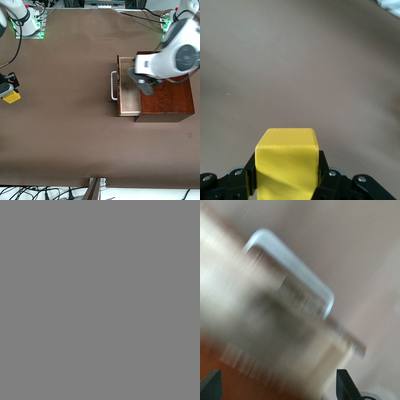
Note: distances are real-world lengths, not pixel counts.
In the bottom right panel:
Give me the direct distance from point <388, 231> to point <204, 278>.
0.473 m
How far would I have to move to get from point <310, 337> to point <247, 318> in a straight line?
0.116 m
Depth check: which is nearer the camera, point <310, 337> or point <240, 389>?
point <240, 389>
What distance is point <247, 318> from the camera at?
0.291 m
